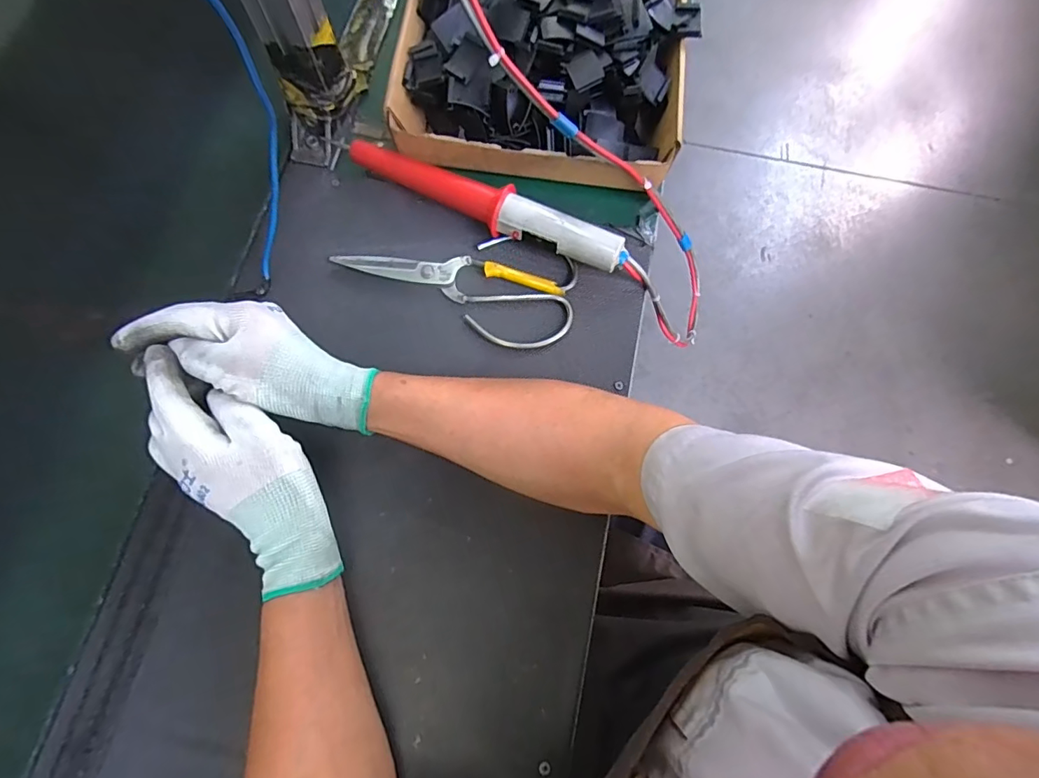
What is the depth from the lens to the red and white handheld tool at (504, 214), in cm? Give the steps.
Edge pixels: (350, 156), (624, 246)
Physical span parallel to the image plane: about 24.8 cm
Span in pixels = sqrt((624 - 350)^2 + (246 - 156)^2) = 288 px
Focal length: about 500 px
Distance = focal length * physical span / span in pixels = 500 * 24.8 / 288 = 43.1 cm
